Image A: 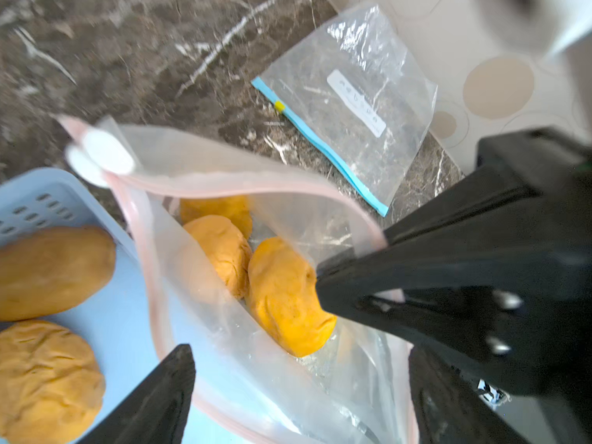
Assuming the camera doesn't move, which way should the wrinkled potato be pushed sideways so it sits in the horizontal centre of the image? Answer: Right
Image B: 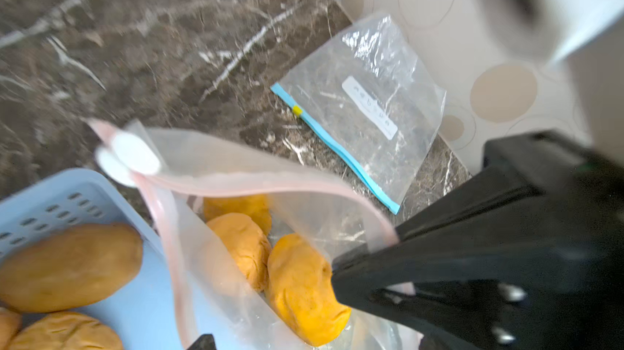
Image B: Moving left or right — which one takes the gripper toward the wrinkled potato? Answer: Left
